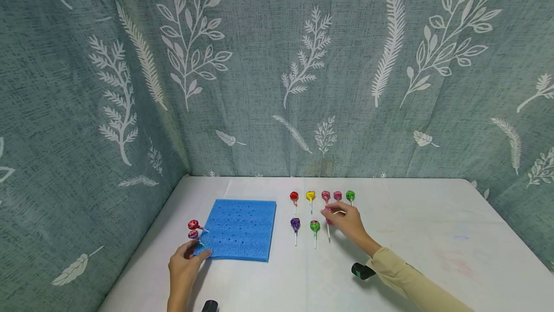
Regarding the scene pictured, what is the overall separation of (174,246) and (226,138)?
36.4 centimetres

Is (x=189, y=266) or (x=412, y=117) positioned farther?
(x=412, y=117)

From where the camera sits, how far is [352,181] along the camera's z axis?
701mm

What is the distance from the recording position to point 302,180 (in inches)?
27.89

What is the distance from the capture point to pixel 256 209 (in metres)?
0.623

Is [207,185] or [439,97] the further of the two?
[207,185]

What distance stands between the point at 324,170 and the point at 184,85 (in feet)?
1.705

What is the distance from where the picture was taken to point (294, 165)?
722 millimetres

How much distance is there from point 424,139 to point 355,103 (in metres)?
0.256

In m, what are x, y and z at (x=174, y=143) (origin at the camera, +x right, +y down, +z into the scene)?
(-0.364, -0.048, 0.699)

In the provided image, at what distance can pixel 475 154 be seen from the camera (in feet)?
2.139

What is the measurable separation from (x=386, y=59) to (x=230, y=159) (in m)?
0.566

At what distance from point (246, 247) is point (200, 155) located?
375mm

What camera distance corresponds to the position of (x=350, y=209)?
0.511 meters

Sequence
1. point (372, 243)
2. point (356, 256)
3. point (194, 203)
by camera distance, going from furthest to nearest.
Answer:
point (194, 203), point (356, 256), point (372, 243)

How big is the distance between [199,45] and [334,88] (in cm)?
36.9

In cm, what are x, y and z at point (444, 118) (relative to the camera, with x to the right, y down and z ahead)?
(46.4, -12.0, 60.5)

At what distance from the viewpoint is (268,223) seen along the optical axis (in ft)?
1.918

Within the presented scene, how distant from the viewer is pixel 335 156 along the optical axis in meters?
0.700

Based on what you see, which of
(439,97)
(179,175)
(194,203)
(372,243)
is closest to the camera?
(372,243)

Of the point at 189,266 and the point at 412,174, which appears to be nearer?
the point at 189,266

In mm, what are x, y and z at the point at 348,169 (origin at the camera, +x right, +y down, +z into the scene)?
(220, 50, 716)

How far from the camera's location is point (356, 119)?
62.1cm
